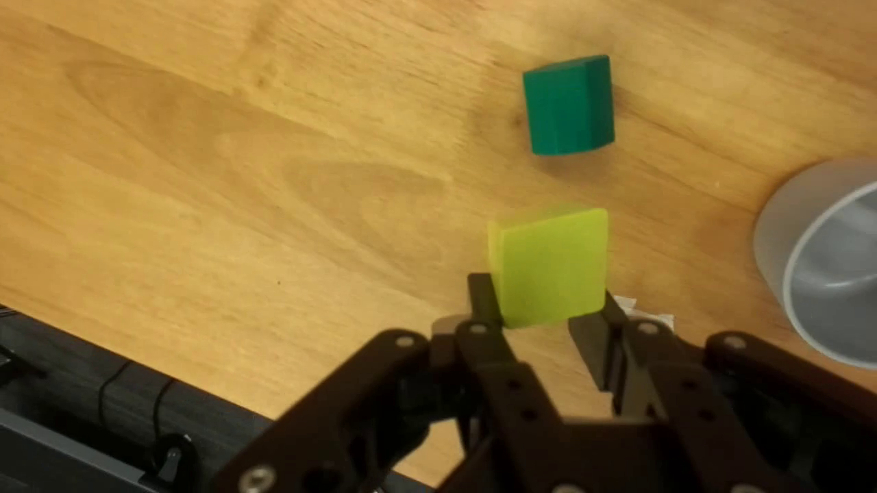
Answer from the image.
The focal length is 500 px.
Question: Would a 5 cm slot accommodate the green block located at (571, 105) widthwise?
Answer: Yes.

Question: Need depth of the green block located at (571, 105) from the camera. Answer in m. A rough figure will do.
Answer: 0.22 m.

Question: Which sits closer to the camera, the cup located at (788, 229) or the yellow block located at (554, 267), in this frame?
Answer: The yellow block.

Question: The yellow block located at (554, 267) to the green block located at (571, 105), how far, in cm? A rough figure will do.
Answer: 10 cm.

